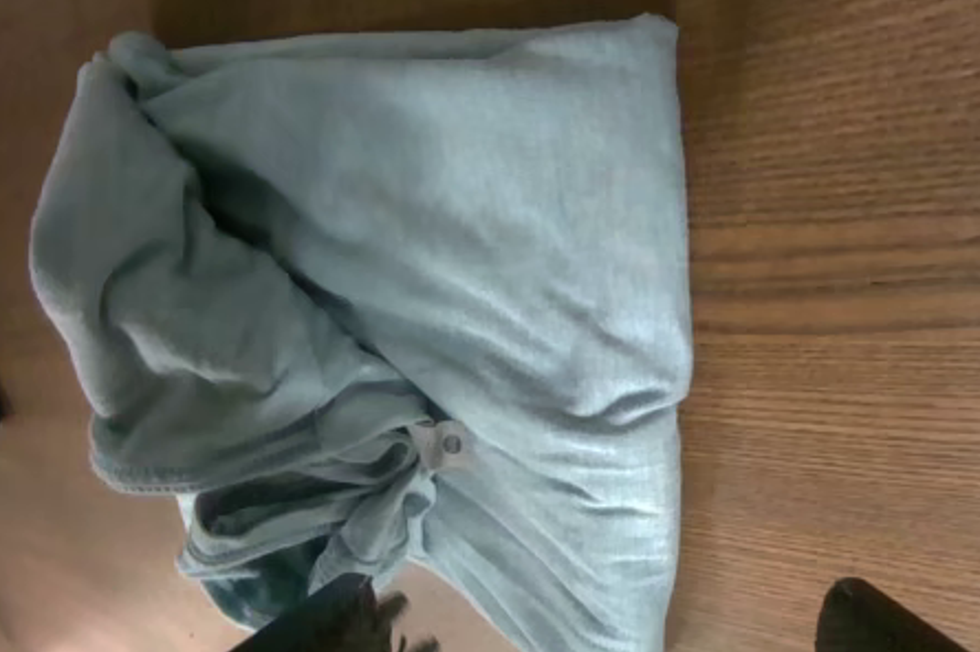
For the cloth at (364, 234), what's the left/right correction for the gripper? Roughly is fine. Best guess: 7 cm to the left.
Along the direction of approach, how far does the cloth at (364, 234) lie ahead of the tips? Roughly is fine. Approx. 14 cm.
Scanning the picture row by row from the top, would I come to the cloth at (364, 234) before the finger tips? Yes.
